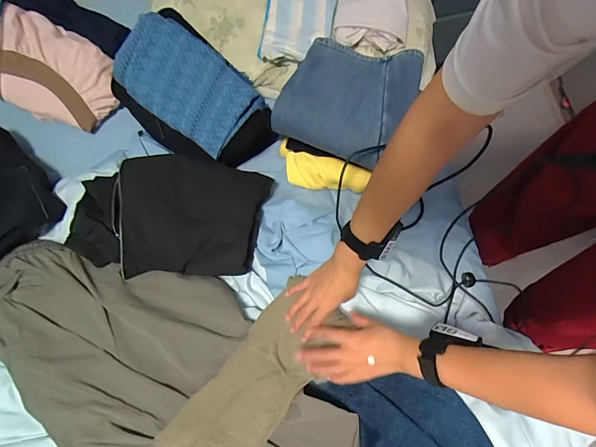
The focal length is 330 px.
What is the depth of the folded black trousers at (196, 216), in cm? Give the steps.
Endpoints: (119, 192), (271, 192)
Actual size ≈ 29.2 cm
Size in the image = 271 - 119 = 152 px
Depth = focal length × actual size / size in the image = 330 × 29.2 / 152 = 63.4 cm
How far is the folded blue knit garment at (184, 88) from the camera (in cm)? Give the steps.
Endpoints: (127, 34), (259, 153)
Actual size ≈ 35.2 cm
Size in the image = √((259 - 127)² + (153 - 34)²) = 178 px
Depth = focal length × actual size / size in the image = 330 × 35.2 / 178 = 65.3 cm
